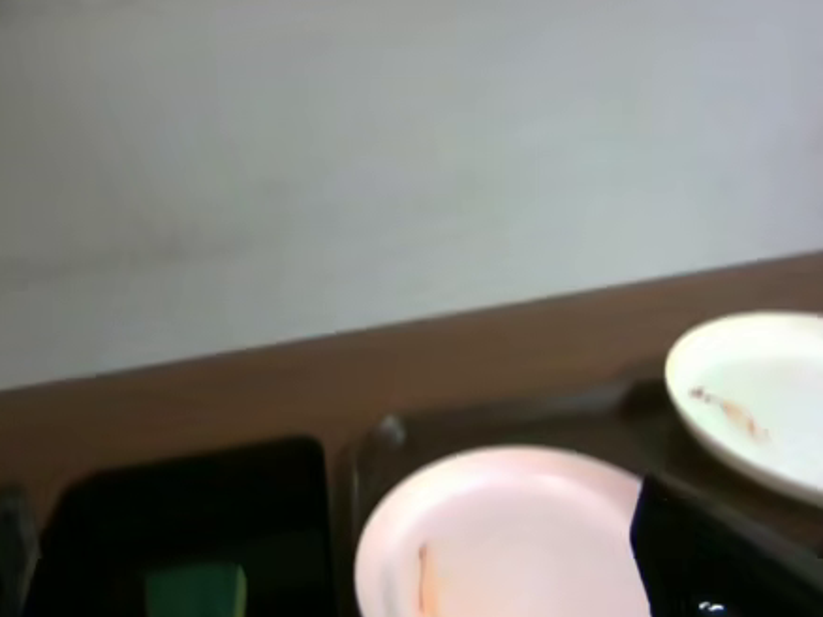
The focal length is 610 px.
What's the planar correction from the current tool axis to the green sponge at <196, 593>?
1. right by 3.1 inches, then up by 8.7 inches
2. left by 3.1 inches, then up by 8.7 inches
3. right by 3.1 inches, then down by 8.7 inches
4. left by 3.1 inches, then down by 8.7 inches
4. left by 3.1 inches, then down by 8.7 inches
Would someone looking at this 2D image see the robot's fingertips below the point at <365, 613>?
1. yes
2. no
2. no
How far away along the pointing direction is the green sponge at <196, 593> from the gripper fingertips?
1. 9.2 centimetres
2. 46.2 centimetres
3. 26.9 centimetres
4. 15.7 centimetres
4. 15.7 centimetres
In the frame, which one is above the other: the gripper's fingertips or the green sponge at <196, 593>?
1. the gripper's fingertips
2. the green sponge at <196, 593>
1. the gripper's fingertips
